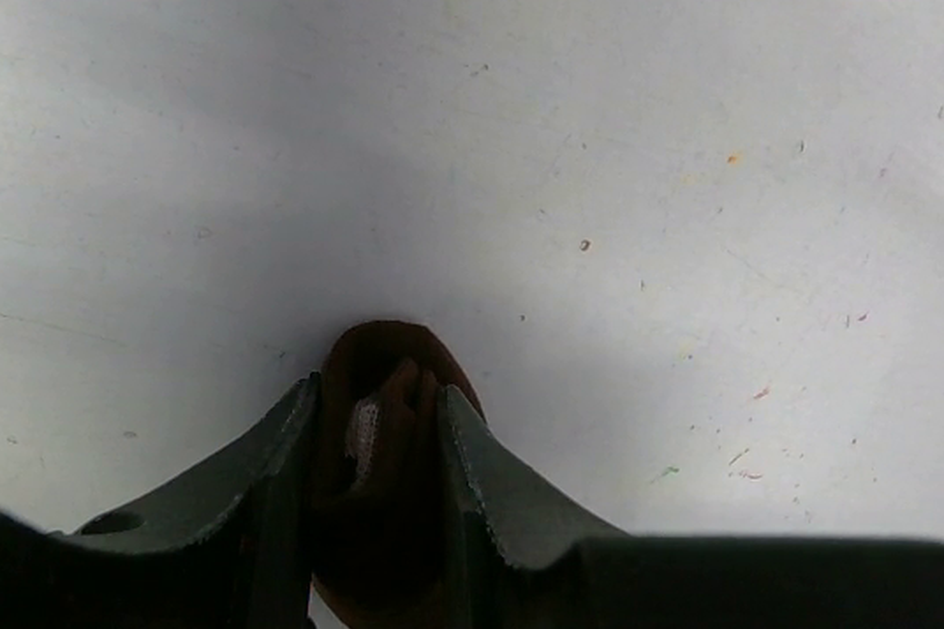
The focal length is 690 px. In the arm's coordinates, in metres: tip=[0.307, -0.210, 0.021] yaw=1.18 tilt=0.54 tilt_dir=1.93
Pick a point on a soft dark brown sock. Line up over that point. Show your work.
Soft dark brown sock: pixel (374, 469)
Going straight down, the gripper lands at: (382, 398)
Offset right in the picture ≈ -0.007 m
Offset up in the picture ≈ -0.006 m
Picture right, in the arm's axes = (cos(yaw), sin(yaw)) = (cos(1.18), sin(1.18)) = (0.381, 0.925)
Picture up, in the arm's axes = (-sin(yaw), cos(yaw)) = (-0.925, 0.381)
Move = offset right × picture right + offset up × picture up = -0.007 × (0.381, 0.925) + (-0.006) × (-0.925, 0.381) = (0.003, -0.009) m
New position = tip + move = (0.307, -0.210) + (0.003, -0.009) = (0.310, -0.219) m
Length of the move = √(0.003² + (-0.009)²) = 0.009 m
Lined up before the move (within 0.02 m)? 0.009 < 0.02, so yes
